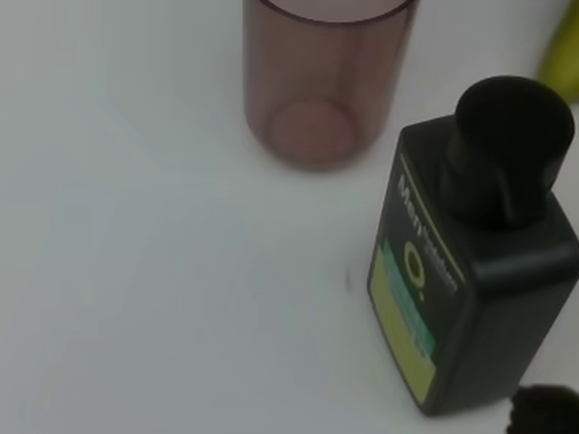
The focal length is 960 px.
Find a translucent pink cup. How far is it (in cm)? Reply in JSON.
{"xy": [334, 35], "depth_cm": 33.7}
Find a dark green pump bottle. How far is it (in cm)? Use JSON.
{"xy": [474, 251], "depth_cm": 27.0}
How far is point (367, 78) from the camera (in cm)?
36.1
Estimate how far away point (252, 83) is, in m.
0.39
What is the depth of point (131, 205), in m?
0.41
